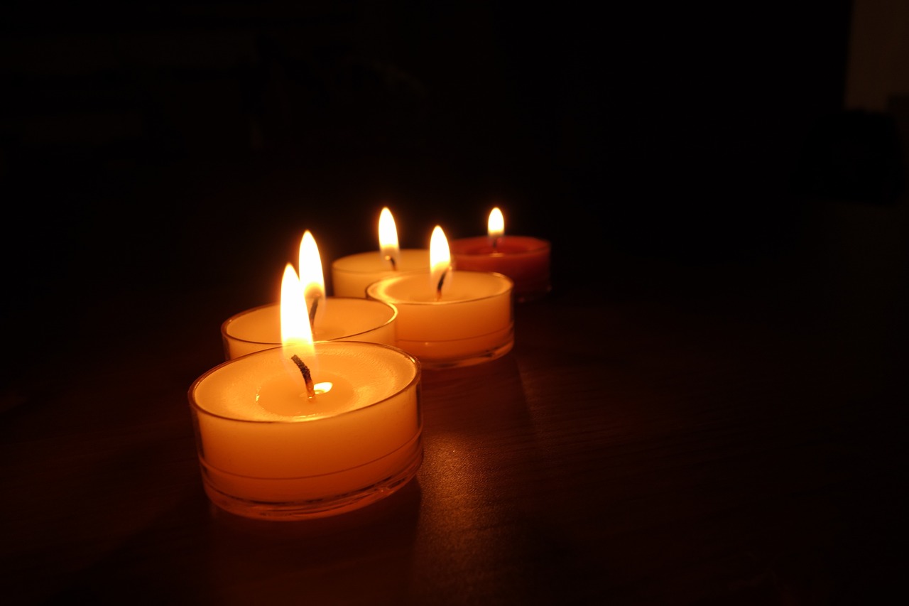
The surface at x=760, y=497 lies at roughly 16.2 cm from the camera.
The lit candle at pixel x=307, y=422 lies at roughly 15.9 cm from the camera.
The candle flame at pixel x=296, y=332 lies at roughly 18.4 cm from the camera.
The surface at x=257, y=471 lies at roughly 16.1 cm from the camera.
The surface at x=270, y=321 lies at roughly 22.4 cm from the camera.
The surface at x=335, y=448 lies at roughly 16.1 cm from the camera.
